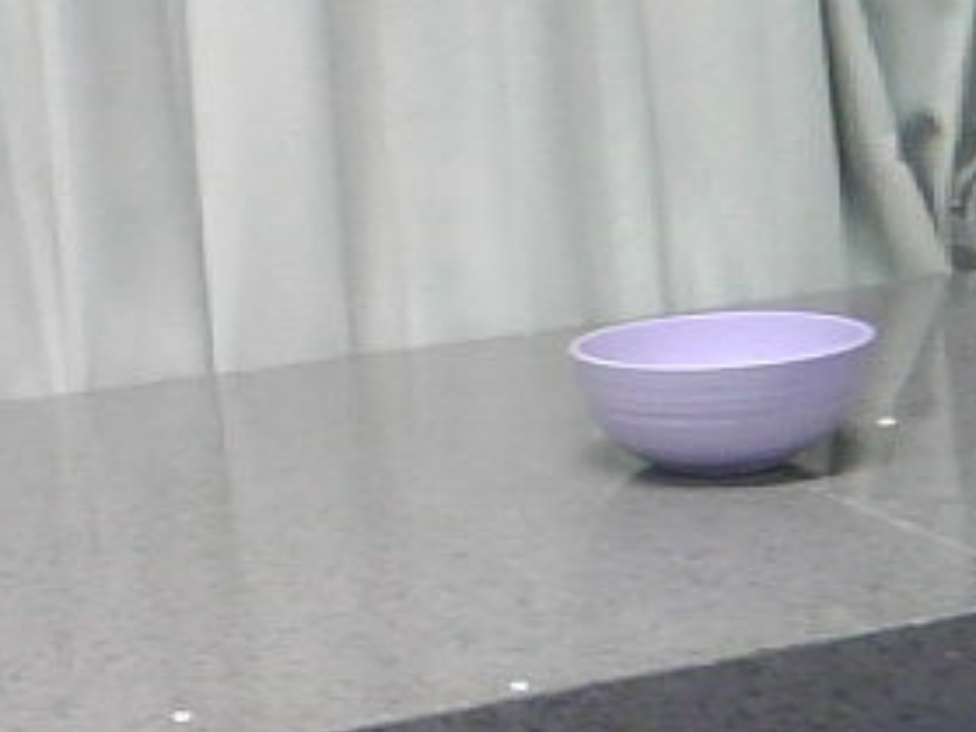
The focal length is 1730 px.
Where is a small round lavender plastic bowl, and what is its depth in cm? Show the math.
Position in the image: (711, 390)
Endpoints: (589, 394), (858, 394)
Size in pixels = 858 - 589 = 269 px
Real size ≈ 11.5 cm
Distance from the camera = focal length · real size / size in pixels = 1730 · 11.5 / 269 = 74.0 cm
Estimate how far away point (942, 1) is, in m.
1.25
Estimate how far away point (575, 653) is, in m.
0.59
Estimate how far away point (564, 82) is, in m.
1.18
